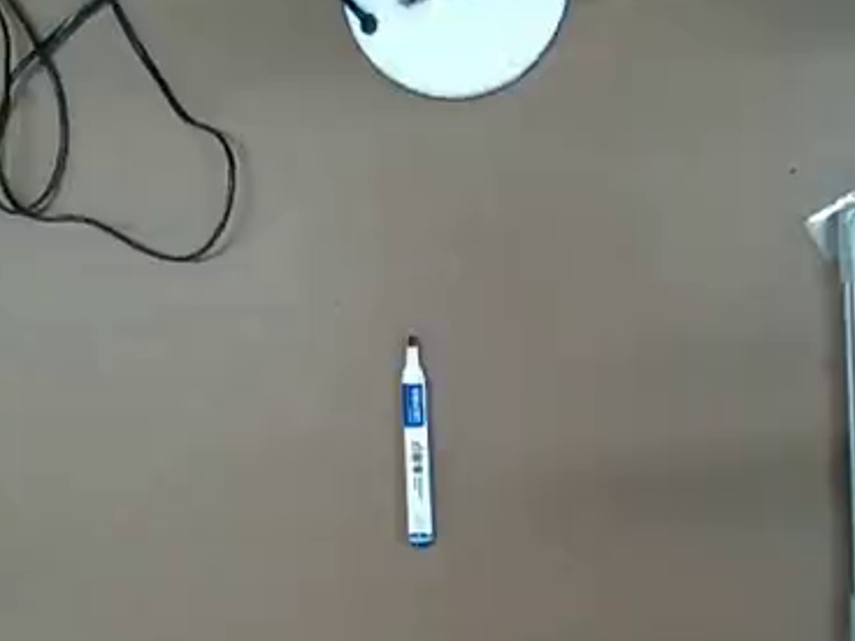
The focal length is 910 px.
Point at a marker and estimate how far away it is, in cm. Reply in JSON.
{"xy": [412, 386], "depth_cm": 58.3}
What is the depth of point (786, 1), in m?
0.552
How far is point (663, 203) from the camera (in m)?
0.569
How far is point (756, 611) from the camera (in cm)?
59.2
